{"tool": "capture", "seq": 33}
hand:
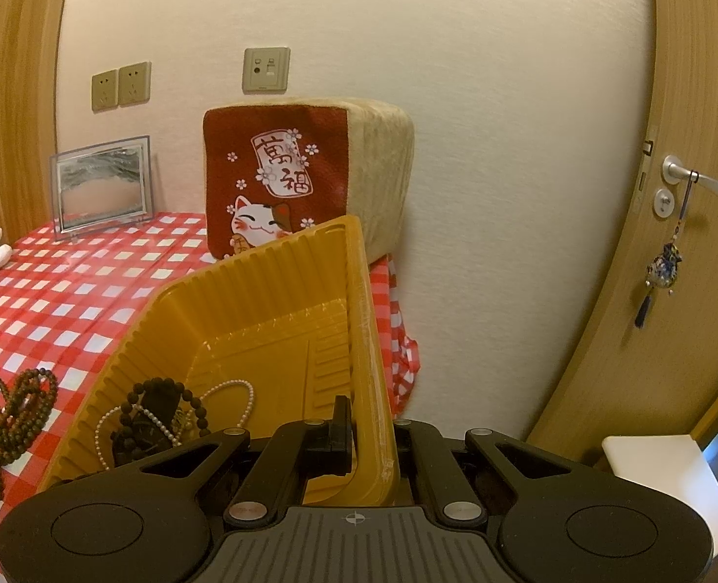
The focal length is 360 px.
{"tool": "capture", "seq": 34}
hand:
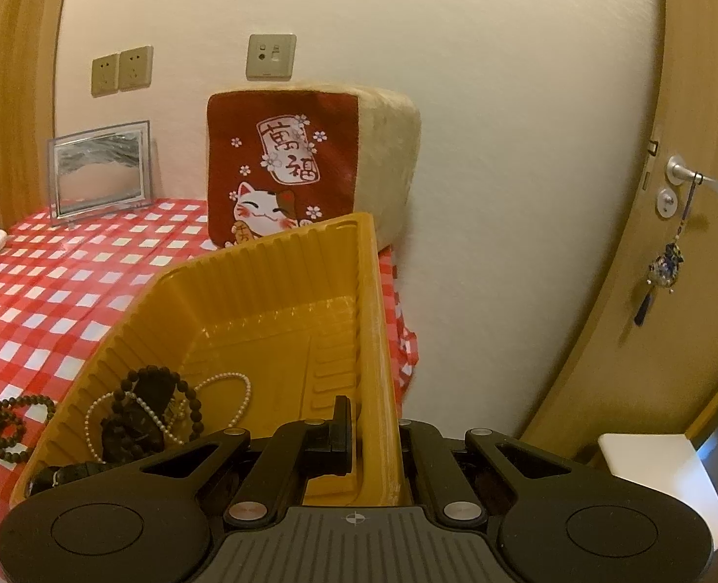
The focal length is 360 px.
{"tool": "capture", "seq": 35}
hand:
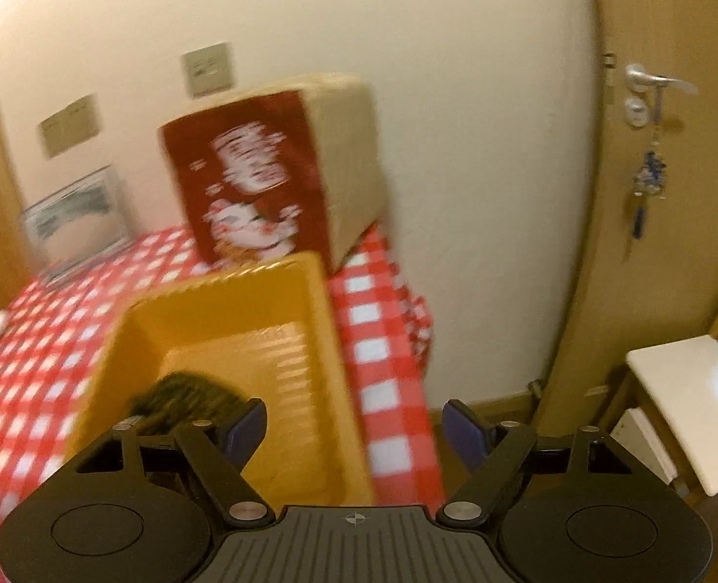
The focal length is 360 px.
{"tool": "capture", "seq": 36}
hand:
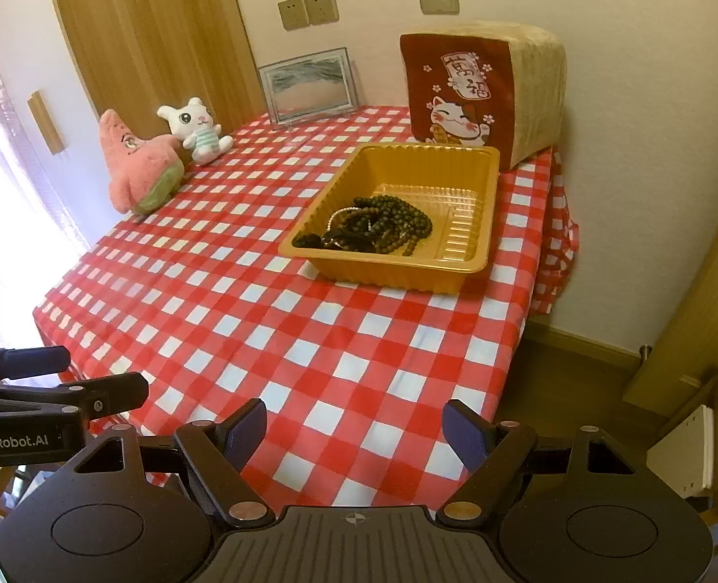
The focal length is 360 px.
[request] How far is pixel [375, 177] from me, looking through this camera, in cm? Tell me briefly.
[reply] Roughly 53.6cm.
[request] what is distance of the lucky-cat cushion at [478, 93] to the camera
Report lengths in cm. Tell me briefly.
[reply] 47.3cm.
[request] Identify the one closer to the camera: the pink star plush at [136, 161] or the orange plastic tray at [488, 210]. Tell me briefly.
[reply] Looks like the orange plastic tray.
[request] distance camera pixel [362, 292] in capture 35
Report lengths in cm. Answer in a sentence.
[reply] Pixel [362, 292] in capture 35 sits about 39.1cm away.
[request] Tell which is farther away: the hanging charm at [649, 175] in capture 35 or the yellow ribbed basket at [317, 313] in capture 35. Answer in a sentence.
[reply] The farther one is the hanging charm.
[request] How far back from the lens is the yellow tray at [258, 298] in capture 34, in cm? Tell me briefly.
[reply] Maybe 27.1cm.
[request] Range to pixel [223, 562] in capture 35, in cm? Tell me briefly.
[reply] 3.9cm.
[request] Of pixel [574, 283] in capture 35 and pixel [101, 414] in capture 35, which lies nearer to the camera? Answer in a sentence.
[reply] Pixel [101, 414] in capture 35 is closest.
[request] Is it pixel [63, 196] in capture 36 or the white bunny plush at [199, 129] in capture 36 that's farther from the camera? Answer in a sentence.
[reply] That's pixel [63, 196] in capture 36.
